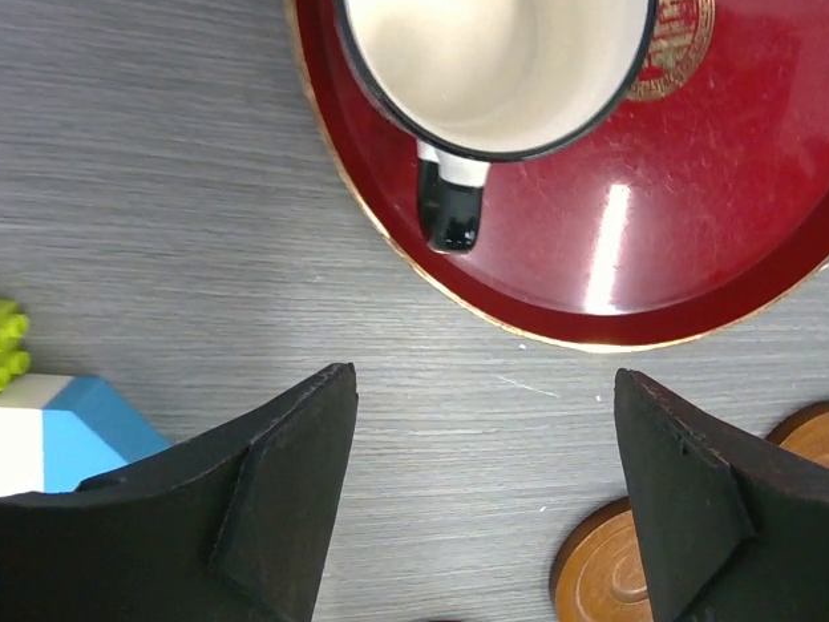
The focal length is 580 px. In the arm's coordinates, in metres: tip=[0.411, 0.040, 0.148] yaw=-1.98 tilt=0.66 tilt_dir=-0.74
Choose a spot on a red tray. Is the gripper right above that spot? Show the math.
Red tray: at (663, 226)
Where the gripper would land: (419, 278)
Error right in the picture ~ 0.123 m
Error up in the picture ~ 0.021 m
Picture right, in the arm's axes = (cos(yaw), sin(yaw)) = (cos(-1.98), sin(-1.98)) = (-0.398, -0.917)
Picture up, in the arm's axes = (-sin(yaw), cos(yaw)) = (0.917, -0.398)
Move = error right * picture right + error up * picture up = 0.123 * (-0.398, -0.917) + 0.021 * (0.917, -0.398) = (-0.030, -0.121) m
Goal = tip + move = (0.411, 0.040) + (-0.030, -0.121) = (0.381, -0.081) m
Length of the move = sqrt((-0.030)**2 + (-0.121)**2) = 0.125 m
Lined up (within 0.02 m)? 0.125 >= 0.02, so no
